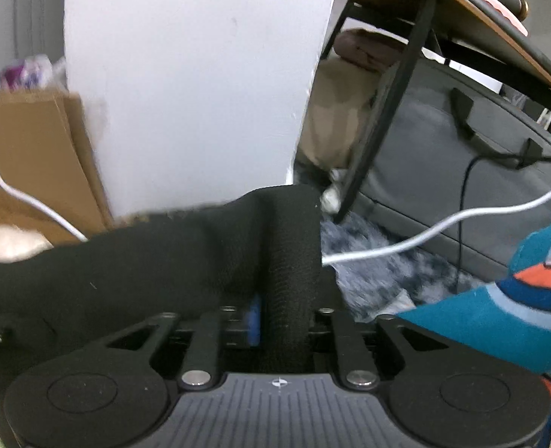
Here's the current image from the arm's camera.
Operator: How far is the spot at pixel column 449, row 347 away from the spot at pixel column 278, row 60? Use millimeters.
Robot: 207 millimetres
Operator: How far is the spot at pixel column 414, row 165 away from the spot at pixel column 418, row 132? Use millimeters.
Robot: 51 millimetres
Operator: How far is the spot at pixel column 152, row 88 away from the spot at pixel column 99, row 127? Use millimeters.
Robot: 71 millimetres
